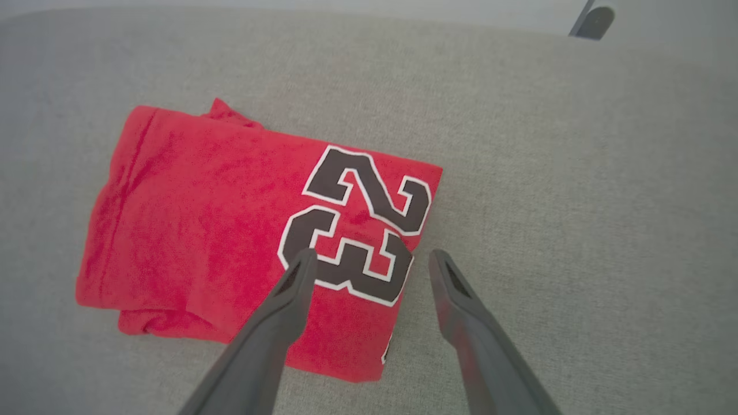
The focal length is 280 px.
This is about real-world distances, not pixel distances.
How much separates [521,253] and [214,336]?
0.732ft

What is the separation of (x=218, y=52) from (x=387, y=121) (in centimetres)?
20.7

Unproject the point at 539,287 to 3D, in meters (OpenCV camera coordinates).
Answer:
(0.118, 0.056, 0.196)

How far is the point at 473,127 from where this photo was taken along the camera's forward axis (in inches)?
9.65

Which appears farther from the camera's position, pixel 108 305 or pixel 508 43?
pixel 508 43

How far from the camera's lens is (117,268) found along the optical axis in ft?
0.611

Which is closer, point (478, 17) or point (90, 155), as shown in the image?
point (90, 155)

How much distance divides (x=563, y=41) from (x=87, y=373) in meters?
0.517

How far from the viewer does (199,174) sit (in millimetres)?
192

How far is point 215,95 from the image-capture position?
274 millimetres

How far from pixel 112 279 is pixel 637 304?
0.358m

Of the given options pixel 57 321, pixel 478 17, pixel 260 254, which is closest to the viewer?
pixel 260 254

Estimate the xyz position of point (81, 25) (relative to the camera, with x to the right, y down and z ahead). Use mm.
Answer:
(-391, -248, 364)

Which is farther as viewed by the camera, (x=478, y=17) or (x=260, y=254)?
(x=478, y=17)

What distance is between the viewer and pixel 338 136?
0.247 meters

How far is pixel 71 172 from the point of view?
25.8cm

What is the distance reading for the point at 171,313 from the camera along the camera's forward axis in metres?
0.195

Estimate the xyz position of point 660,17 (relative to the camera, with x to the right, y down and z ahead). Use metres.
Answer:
(0.484, -0.314, 0.442)

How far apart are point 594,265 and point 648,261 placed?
4.2cm

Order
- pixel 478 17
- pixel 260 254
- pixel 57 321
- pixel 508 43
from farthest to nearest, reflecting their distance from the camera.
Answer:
pixel 478 17 > pixel 508 43 > pixel 57 321 > pixel 260 254

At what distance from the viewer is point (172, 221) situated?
0.606ft

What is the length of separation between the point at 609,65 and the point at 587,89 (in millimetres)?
46

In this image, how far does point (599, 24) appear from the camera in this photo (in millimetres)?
473
